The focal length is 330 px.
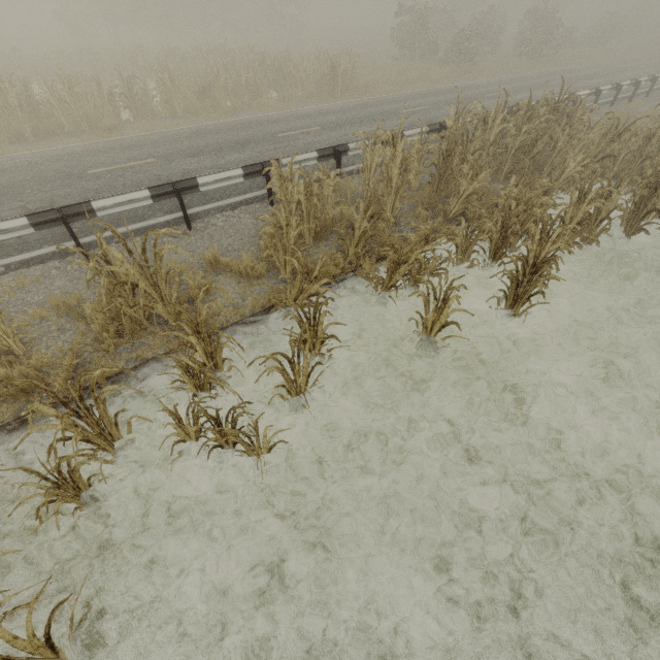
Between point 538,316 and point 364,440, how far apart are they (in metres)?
4.34

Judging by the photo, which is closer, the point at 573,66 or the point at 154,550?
the point at 154,550

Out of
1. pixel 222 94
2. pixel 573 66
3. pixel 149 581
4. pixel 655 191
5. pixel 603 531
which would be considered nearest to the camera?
pixel 149 581

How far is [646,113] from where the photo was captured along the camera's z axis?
13.3m

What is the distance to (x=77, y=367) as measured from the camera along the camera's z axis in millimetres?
4543

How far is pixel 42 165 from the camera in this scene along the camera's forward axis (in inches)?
366

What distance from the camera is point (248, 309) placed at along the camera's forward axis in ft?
18.1

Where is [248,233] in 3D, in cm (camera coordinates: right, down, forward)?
(-176, -206, 707)

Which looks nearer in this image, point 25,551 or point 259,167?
point 25,551

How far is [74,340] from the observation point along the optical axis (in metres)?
4.82

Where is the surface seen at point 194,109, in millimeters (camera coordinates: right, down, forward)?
(-5975, -9700, 14539)

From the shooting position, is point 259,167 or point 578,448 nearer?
point 578,448

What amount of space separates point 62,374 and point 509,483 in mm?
5883

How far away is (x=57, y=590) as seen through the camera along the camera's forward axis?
3.39 meters

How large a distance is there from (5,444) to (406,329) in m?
5.95

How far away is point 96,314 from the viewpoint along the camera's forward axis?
15.5 ft

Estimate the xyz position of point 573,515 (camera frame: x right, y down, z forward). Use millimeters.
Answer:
(2870, 2178, 3883)

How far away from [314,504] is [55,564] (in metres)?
2.82

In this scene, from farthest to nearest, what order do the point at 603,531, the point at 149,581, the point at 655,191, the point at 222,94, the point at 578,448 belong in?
the point at 222,94 → the point at 655,191 → the point at 578,448 → the point at 603,531 → the point at 149,581

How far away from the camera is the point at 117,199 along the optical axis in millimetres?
6266

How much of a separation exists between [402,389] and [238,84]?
17217mm

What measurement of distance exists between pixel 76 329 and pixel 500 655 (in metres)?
6.48
